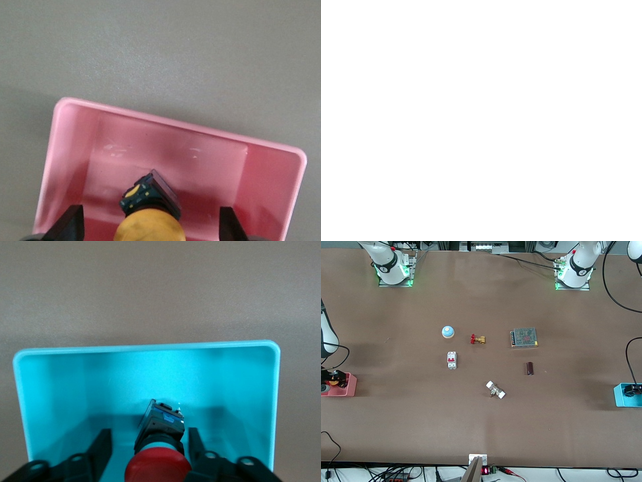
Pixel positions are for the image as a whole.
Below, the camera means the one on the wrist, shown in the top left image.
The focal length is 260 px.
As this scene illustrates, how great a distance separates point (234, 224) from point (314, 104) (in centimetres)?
14.2

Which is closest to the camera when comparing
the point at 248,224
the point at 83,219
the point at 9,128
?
the point at 83,219

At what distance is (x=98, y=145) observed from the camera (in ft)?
0.688

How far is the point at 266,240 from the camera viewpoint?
0.109 metres

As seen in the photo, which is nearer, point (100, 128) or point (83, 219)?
point (83, 219)

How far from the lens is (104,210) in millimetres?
214

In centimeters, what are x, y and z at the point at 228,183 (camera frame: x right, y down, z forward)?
(5.8, 5.4, 21.4)

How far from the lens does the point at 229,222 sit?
129 millimetres

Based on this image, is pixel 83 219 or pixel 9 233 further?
pixel 9 233

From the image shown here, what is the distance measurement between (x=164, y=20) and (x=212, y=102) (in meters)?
0.076

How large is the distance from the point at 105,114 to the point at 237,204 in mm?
132

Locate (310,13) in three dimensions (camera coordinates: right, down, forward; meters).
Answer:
(0.124, -0.088, 0.204)

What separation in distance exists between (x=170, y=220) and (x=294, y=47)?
170mm

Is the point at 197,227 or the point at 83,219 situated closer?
the point at 83,219

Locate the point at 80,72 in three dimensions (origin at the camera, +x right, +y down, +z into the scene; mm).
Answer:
(-63, -38, 206)

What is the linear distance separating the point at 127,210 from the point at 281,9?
0.196 metres

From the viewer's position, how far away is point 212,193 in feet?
0.705

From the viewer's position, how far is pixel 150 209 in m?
0.141

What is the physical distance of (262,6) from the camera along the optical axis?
0.203m

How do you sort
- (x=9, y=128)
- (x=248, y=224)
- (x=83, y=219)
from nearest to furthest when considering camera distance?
(x=83, y=219)
(x=248, y=224)
(x=9, y=128)

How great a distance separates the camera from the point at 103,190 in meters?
0.213

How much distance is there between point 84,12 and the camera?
0.202 metres

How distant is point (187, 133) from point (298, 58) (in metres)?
0.112
